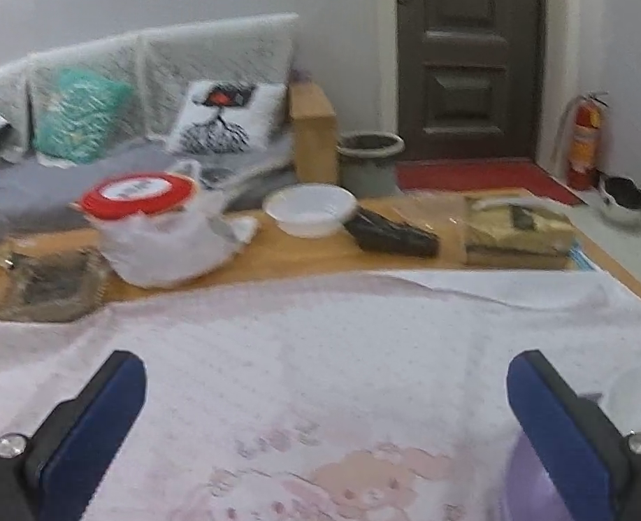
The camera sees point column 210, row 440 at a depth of 34.6 cm.
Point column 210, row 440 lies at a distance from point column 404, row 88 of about 199.4 cm.
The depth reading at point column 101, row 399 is 8.9 cm.
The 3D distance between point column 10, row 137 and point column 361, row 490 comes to 202.6 cm.
